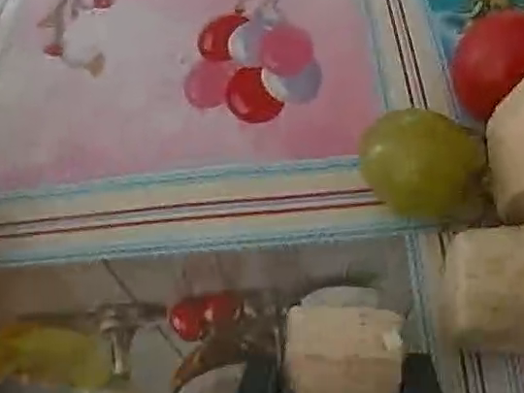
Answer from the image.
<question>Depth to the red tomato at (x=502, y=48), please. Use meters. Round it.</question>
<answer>The camera is 0.14 meters from the red tomato at (x=502, y=48).</answer>
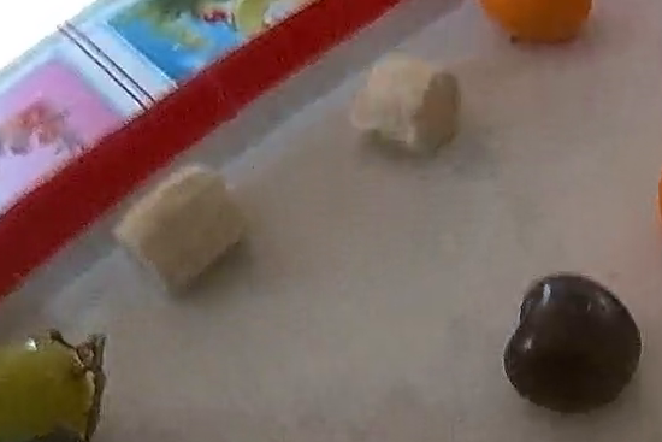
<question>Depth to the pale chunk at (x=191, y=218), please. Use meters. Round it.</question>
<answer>The camera is 0.17 meters from the pale chunk at (x=191, y=218).</answer>
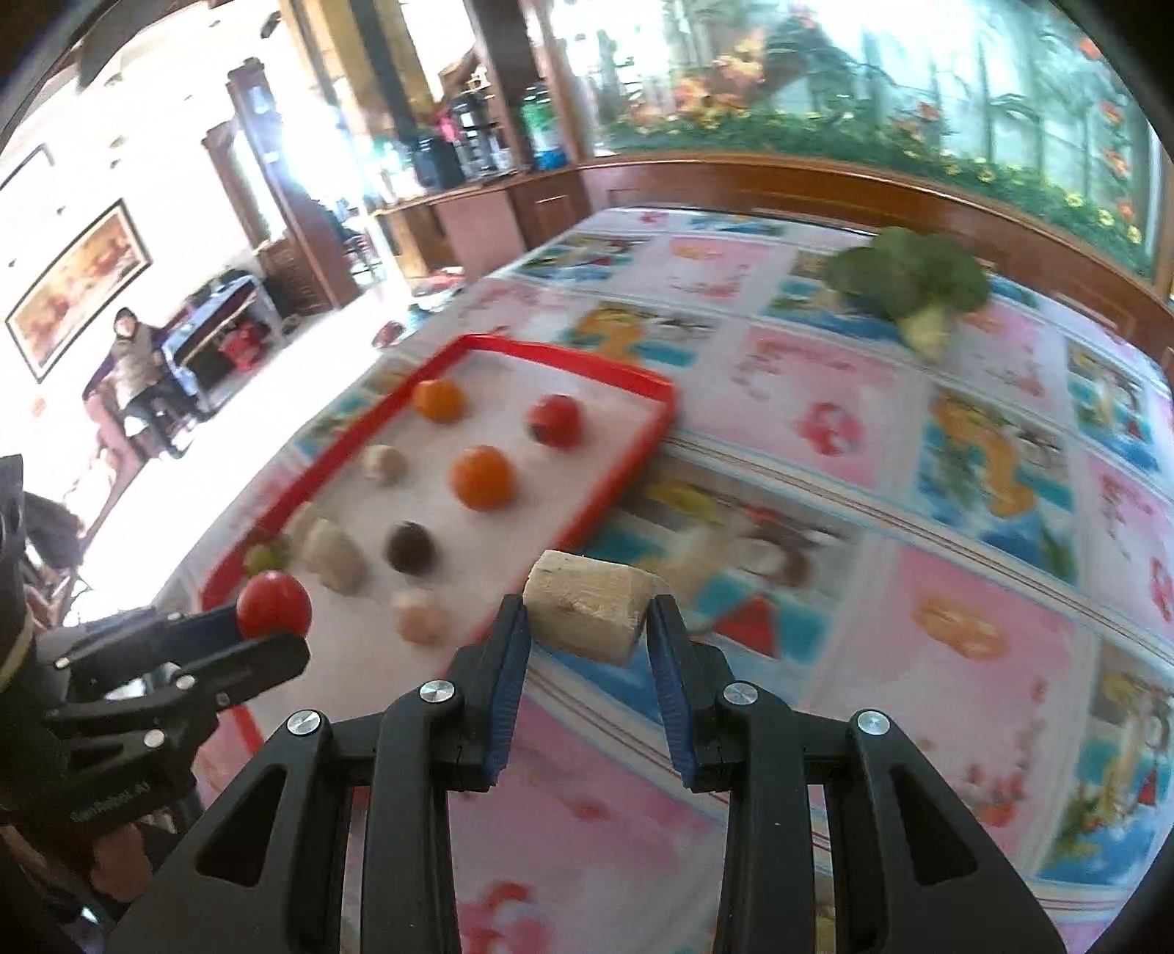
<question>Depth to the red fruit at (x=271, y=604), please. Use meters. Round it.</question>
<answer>The camera is 0.13 meters from the red fruit at (x=271, y=604).</answer>
